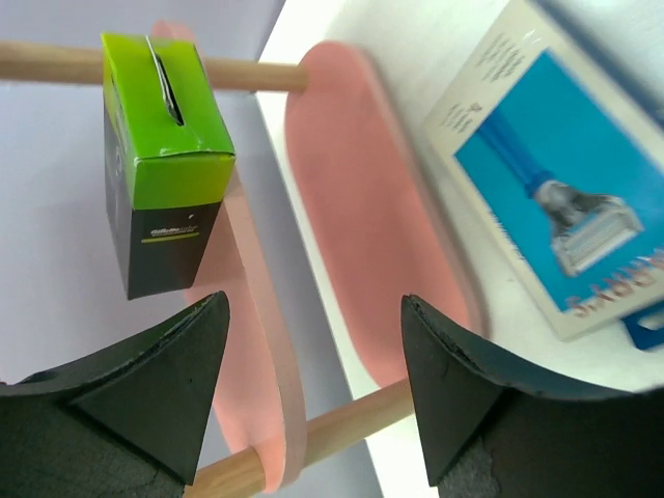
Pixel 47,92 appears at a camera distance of 53.3 centimetres.
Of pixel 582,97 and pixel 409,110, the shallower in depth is pixel 582,97.
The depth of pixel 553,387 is 6.6 centimetres.
